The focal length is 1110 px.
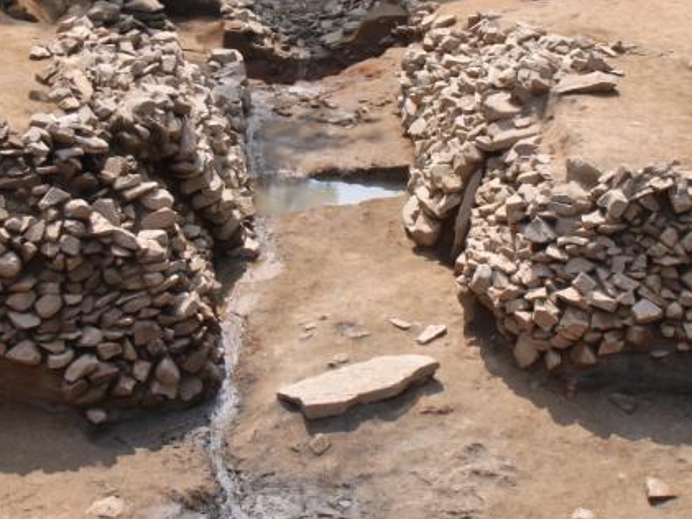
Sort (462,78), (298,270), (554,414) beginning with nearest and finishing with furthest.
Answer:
(554,414)
(298,270)
(462,78)

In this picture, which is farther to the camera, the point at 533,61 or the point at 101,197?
the point at 533,61

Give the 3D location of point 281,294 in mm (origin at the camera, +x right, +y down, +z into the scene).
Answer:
(-489, 264, 8513)

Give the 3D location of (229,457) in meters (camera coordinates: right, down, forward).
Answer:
(-0.71, 1.20, 6.90)

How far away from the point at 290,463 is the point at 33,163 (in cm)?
252

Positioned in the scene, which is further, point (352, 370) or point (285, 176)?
point (285, 176)

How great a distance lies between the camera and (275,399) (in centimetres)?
724

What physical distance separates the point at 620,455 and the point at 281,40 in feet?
33.1

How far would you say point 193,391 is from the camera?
7259 mm

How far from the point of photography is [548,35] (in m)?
10.6

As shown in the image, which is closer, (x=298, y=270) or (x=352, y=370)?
(x=352, y=370)

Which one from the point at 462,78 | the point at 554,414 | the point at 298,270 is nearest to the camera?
the point at 554,414

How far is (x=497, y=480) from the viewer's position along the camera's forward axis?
6537 mm

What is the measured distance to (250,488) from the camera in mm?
6659

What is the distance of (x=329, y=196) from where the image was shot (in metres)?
10.8

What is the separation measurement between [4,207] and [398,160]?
501 cm

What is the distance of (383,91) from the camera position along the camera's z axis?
1321cm

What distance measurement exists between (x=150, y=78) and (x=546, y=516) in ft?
16.1

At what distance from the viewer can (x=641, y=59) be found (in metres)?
9.64

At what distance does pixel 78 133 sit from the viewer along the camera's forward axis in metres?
7.35

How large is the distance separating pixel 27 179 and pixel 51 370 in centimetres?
122

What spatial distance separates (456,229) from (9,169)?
138 inches

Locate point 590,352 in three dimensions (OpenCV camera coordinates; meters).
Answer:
(1.53, 0.57, 7.02)
